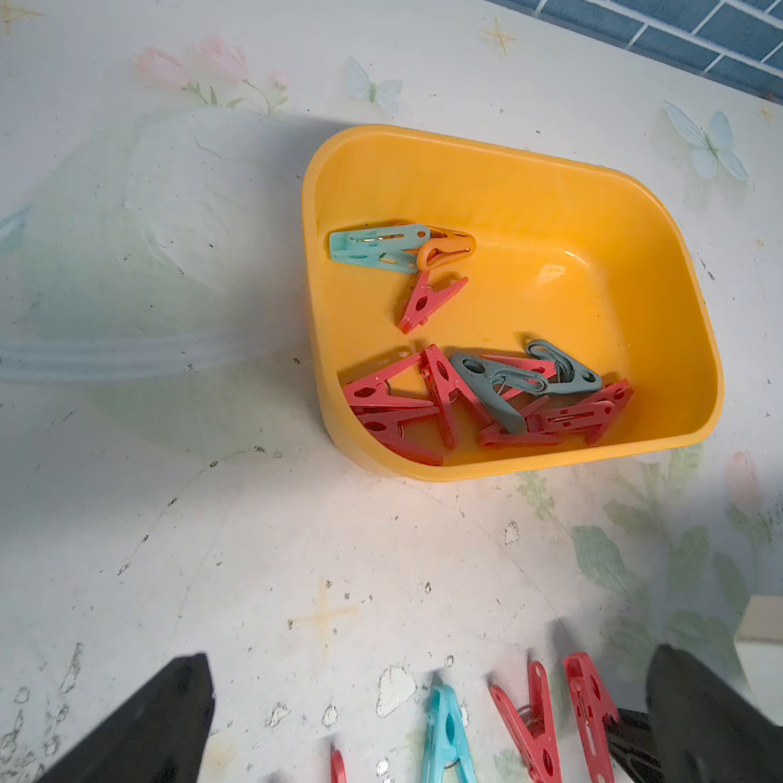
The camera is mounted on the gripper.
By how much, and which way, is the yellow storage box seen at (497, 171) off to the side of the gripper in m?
Right: 0.041 metres
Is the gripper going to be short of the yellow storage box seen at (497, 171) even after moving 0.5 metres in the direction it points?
Nope
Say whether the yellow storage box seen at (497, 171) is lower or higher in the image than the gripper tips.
Higher
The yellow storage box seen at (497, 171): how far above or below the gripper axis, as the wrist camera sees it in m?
Up: 0.072 metres
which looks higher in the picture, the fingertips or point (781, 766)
The fingertips
